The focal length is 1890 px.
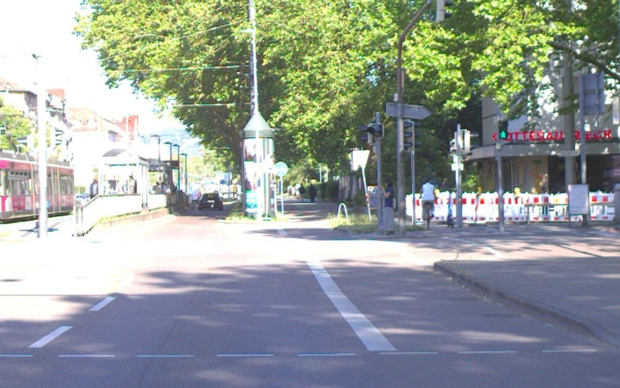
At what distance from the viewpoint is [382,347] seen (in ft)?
57.9

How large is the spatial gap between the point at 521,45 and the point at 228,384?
181 feet

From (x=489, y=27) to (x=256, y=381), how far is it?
191ft

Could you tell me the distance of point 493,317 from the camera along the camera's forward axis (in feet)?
72.9

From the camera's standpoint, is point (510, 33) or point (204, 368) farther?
point (510, 33)

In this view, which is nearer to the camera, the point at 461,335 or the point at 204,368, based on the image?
the point at 204,368

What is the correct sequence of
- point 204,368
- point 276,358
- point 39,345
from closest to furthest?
point 204,368 → point 276,358 → point 39,345

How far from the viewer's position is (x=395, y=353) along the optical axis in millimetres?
16864

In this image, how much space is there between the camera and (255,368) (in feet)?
50.8

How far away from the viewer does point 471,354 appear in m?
16.7

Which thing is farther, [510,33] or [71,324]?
[510,33]

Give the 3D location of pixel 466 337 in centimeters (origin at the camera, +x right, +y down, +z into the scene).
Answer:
(157, 143, 1894)

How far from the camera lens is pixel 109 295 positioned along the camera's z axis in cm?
2696

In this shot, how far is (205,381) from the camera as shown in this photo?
1444cm

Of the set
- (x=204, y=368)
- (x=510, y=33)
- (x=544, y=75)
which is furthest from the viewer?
(x=544, y=75)

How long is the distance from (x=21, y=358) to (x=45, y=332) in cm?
325

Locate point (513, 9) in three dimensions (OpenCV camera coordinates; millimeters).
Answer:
(7304, -6591, 67834)

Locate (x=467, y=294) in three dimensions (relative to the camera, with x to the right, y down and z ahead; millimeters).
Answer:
(2264, 1433, 27228)

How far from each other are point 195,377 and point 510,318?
7976 mm

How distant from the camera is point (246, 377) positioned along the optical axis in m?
14.9

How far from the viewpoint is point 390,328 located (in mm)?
20288

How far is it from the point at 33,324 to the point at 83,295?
641 centimetres

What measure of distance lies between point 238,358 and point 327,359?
0.78 metres
